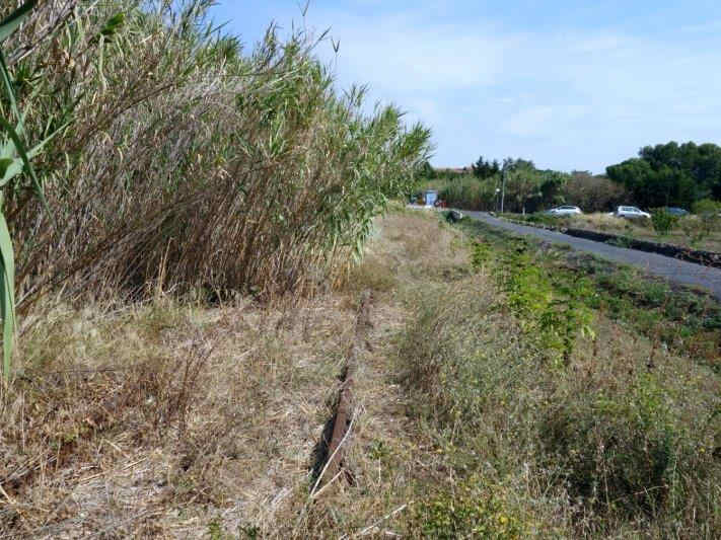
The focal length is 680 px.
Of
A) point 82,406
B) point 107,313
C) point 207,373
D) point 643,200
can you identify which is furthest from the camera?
point 643,200

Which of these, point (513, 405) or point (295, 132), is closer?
point (513, 405)

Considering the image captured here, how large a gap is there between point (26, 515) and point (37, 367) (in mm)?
1151

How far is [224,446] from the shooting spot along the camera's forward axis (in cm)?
345

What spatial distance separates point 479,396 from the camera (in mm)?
4358

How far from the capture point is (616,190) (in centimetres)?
6977

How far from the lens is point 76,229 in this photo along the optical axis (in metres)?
4.65

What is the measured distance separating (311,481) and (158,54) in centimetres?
291

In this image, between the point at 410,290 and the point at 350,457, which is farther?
the point at 410,290

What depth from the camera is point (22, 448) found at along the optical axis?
304 centimetres

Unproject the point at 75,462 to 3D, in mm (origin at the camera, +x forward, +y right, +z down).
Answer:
(3138, -1302, 881)

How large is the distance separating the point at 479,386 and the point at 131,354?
2293 mm

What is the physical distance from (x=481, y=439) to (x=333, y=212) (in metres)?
4.27

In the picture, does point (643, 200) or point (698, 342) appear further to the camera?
point (643, 200)

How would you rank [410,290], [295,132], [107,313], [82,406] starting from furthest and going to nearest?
1. [410,290]
2. [295,132]
3. [107,313]
4. [82,406]

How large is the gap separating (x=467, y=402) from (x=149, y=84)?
2883 mm

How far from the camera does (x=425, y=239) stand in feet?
56.9

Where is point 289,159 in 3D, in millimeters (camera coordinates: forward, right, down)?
(6960, -723, -1127)

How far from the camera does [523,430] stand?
4026 millimetres

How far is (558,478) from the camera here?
363 cm

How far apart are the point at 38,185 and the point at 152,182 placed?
308 cm

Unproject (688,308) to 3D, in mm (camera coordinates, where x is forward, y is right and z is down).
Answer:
(9447, 4584, 539)

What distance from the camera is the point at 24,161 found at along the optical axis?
2324mm
